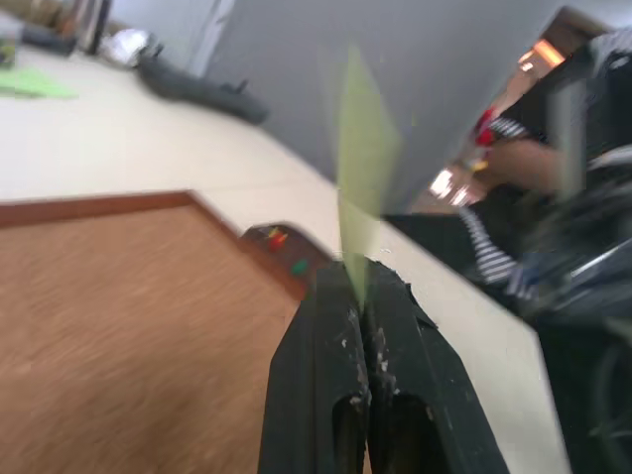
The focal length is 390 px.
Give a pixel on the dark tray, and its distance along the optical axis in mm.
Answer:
[279,244], 320 mm

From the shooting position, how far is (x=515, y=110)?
2.706ft

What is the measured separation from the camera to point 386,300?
0.235 feet

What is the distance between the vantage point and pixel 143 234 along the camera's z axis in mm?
242

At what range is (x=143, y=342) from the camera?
17.6 cm

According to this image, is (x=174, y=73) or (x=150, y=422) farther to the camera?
(x=174, y=73)

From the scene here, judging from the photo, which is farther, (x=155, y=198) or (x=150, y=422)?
(x=155, y=198)

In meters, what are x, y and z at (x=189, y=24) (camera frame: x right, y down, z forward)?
(-0.212, -0.359, 0.653)

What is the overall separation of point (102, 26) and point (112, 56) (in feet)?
0.123

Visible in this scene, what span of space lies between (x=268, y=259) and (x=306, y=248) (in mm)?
57

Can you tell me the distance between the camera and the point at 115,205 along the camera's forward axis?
24.9cm

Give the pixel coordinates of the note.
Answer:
[363,148]

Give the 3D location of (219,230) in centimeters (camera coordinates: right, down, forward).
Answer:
(-7.2, -0.5, 29.5)

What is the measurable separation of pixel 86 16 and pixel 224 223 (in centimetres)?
42.6

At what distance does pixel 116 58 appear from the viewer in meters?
0.549

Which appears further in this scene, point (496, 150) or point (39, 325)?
point (496, 150)

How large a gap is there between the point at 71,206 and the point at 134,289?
0.071 metres

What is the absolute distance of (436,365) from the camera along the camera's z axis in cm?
6.3

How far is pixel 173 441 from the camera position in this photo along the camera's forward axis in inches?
5.77
